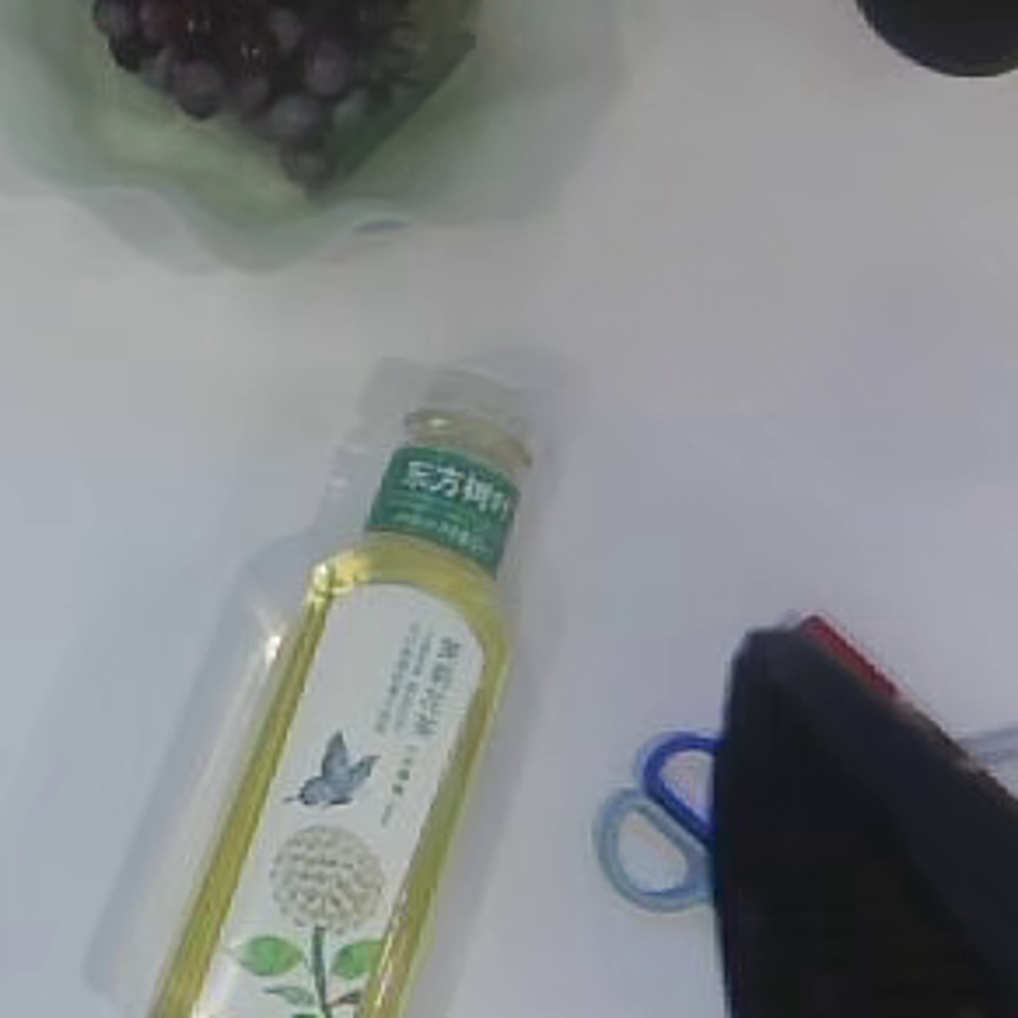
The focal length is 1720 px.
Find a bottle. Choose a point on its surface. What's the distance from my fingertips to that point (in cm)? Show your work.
Where the fingertips would meet: at (333, 751), depth: about 12.0 cm
Bottle: at (292, 967), depth: about 42.6 cm
Ahead = object depth - fingertip depth = 42.6 - 12.0 = 30.6 cm
Right of the fingertips: about -0.4 cm
Down from the fingertips: about 13.3 cm
Total distance = sqrt(ahead^2 + right^2 + down^2) = sqrt(30.6^2 + (-0.4)^2 + 13.3^2) = 33.4 cm
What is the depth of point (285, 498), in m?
0.539
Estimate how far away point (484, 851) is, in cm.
50.3
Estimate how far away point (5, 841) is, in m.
0.491
